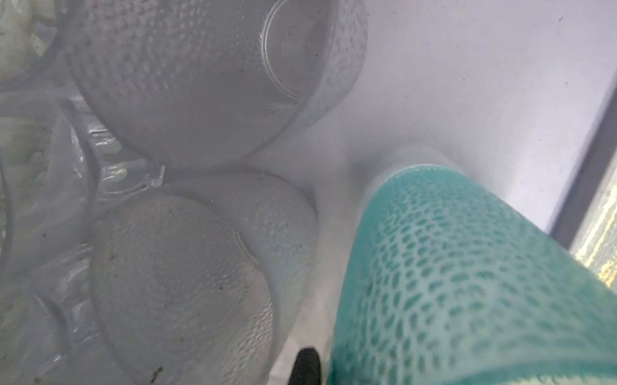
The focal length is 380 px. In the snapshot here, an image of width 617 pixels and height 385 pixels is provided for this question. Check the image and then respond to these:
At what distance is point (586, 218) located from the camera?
0.150m

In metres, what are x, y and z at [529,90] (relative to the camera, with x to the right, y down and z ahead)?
(0.091, -0.040, 0.146)

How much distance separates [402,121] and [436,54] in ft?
0.100

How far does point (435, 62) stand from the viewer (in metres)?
0.156

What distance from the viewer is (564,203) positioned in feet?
0.498

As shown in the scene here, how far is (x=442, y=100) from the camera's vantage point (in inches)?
6.25

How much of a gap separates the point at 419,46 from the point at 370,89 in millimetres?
27

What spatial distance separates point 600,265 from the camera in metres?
0.153

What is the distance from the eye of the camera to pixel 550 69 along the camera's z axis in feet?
0.466

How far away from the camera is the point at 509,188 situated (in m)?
0.158

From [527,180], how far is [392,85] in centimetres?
7.0

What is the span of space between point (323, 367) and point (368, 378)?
0.132m

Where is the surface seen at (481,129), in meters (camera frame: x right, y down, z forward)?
(0.075, -0.026, 0.156)

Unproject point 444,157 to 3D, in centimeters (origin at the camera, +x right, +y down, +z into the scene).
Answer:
(6.1, -1.5, 16.4)

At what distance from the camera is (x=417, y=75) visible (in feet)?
0.524

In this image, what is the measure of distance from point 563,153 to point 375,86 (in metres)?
0.083

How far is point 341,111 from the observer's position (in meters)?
0.174
